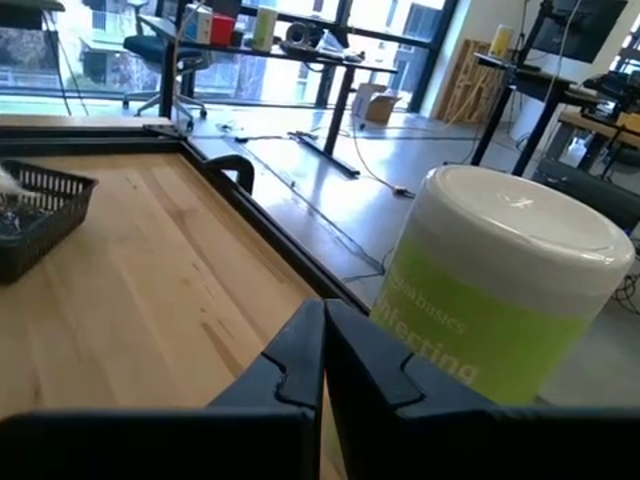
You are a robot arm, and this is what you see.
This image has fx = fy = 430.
Please tell me the depth of the point at (127, 310) as seen from the camera.
A) 0.78 meters B) 1.59 meters C) 0.38 meters D) 3.24 meters
C
I'd like the distance from the camera to the point at (108, 79).
A) 4.71 meters B) 3.18 meters C) 1.44 meters D) 2.14 meters
B
Tell me which of the point at (583, 154) and the point at (636, 195) is more distant from the lens.
A) the point at (636, 195) B) the point at (583, 154)
B
Give the depth of the point at (267, 119) relative to the camera.
A) 3.88 meters B) 7.65 meters
A
